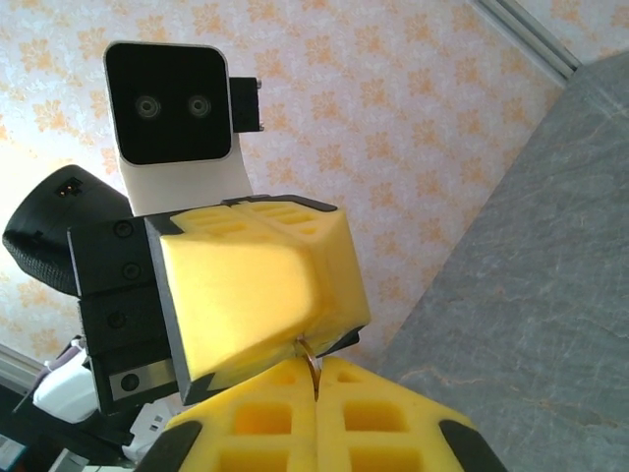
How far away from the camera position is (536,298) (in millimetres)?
479

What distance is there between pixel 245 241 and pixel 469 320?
0.55 m

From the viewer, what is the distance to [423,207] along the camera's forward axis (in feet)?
2.48

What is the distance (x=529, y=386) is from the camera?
419 millimetres

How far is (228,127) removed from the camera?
5.98 inches

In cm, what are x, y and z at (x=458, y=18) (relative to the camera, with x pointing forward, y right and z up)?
(71.1, 26.1, 40.0)

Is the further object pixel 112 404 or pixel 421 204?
pixel 421 204

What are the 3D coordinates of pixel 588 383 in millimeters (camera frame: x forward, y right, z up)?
(367, 260, -145)

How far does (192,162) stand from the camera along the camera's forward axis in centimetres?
14.9

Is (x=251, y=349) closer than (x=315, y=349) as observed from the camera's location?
Yes

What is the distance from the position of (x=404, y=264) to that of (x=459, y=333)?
0.725ft

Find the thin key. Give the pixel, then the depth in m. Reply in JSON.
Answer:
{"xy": [311, 366], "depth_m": 0.085}

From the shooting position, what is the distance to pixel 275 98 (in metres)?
0.69

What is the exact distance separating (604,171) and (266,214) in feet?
1.82

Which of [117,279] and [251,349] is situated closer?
[251,349]

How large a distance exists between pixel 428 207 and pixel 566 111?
0.28m

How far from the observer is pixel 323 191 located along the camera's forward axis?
72.3 cm

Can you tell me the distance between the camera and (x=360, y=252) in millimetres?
750
